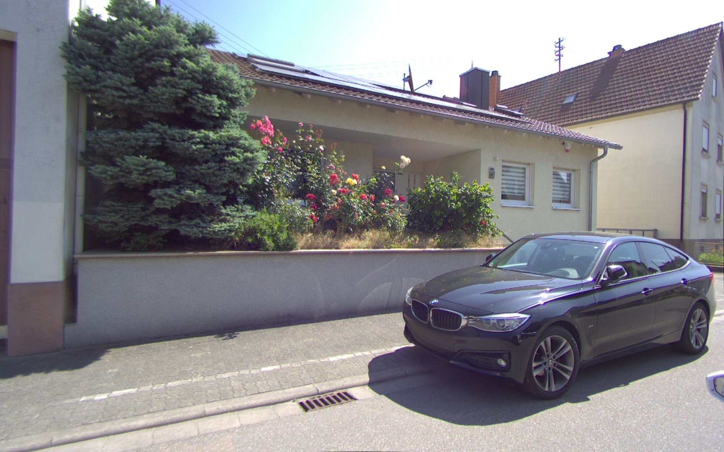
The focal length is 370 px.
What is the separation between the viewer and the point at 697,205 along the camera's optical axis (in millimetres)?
16965

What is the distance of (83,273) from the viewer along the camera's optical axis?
14.3 ft

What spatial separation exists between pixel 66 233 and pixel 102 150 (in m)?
1.11

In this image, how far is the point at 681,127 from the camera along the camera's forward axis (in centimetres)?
1518

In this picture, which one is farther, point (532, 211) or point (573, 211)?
point (573, 211)

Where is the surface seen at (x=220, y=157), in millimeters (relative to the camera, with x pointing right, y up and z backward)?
(-1886, 902, -4864)

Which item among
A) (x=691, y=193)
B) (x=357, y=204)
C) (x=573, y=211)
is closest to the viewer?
(x=357, y=204)

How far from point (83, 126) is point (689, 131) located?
20.2 meters

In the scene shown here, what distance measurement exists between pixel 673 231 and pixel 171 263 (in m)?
18.6

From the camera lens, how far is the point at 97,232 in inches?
190

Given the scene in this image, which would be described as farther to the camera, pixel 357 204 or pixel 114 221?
pixel 357 204

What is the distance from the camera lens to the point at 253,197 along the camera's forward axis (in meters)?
6.48

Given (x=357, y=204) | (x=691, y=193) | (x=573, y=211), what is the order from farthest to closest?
(x=691, y=193)
(x=573, y=211)
(x=357, y=204)

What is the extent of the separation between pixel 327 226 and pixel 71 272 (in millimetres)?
3846

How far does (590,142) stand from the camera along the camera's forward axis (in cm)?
1201

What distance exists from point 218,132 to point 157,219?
1.35m

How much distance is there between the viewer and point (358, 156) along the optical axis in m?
10.4

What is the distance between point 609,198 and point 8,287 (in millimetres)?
20219

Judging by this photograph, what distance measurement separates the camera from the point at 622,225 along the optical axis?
1681 cm

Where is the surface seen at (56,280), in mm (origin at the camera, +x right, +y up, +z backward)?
(-3602, -587, -4341)

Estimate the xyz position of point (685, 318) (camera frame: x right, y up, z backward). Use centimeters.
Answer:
(411, -111, -476)

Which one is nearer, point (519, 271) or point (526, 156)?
point (519, 271)

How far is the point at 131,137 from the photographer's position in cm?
430
